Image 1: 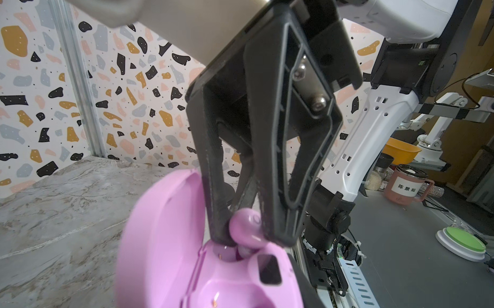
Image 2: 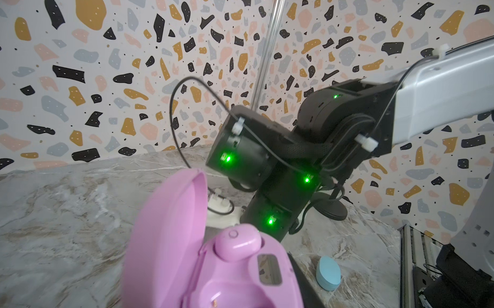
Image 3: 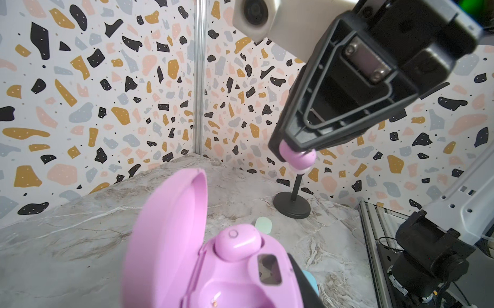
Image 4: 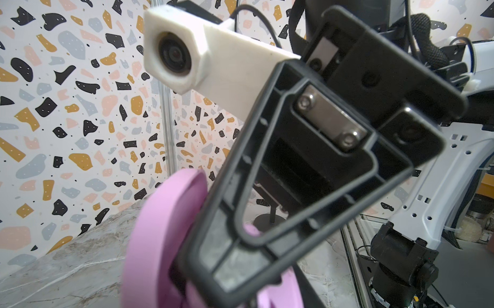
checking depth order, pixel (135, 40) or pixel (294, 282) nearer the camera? Pixel (294, 282)
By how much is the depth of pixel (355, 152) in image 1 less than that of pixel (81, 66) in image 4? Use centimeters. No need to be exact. 15 cm
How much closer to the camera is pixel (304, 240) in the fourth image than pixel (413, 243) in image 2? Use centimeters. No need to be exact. 49 cm
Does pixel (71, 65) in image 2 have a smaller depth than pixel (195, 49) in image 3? Yes
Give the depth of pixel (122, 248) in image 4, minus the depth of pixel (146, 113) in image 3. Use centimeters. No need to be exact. -17 cm
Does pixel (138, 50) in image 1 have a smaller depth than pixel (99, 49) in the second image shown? No
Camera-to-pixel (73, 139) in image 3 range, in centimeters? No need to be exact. 45 cm
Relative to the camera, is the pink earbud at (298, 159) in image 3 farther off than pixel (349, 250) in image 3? No
